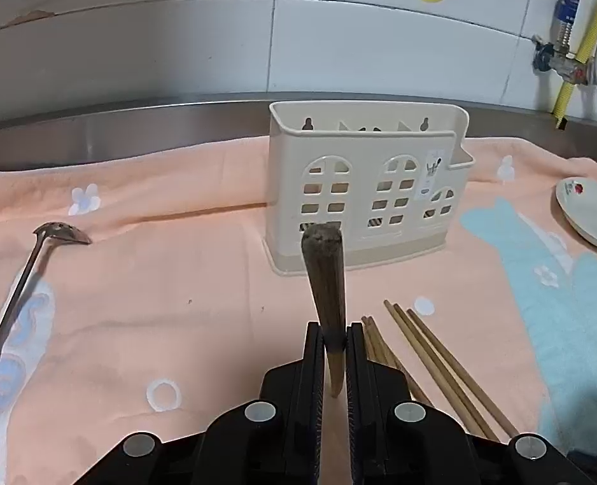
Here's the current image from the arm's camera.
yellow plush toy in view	No.
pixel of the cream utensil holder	369,187
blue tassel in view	No.
